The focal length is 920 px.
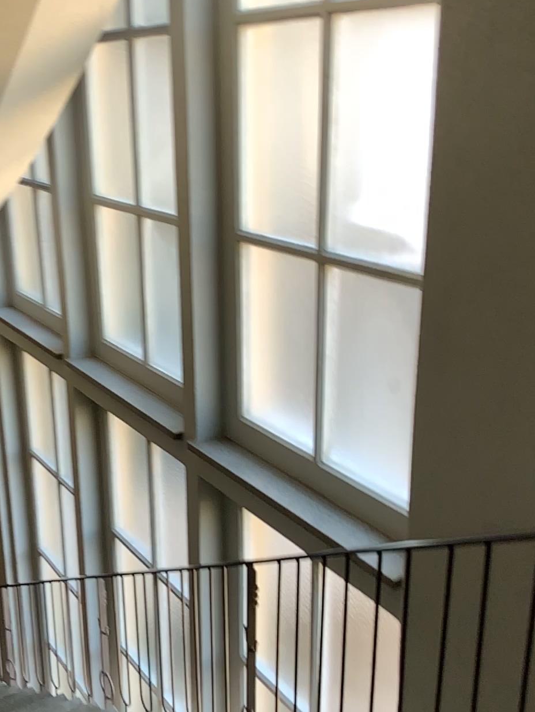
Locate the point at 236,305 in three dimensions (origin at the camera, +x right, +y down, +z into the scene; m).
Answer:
(-0.14, -0.22, 4.08)

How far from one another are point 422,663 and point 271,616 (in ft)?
2.70

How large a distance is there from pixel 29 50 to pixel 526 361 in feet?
7.51

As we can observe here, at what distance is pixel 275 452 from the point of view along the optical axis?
12.9 ft

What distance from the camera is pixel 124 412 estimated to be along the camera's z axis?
194 inches

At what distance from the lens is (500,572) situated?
2.50m

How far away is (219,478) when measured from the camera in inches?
164

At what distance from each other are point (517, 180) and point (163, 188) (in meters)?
2.66

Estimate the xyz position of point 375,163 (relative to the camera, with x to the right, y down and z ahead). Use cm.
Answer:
(37, -67, 323)

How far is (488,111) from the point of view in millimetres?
2342

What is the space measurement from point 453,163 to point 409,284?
746 mm

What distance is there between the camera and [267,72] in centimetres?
373

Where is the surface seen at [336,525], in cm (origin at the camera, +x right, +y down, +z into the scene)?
(26, 65, 349)

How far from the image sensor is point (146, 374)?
16.4 ft

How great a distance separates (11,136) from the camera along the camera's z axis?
167 inches

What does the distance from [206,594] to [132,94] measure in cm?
255

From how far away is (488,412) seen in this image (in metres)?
2.48
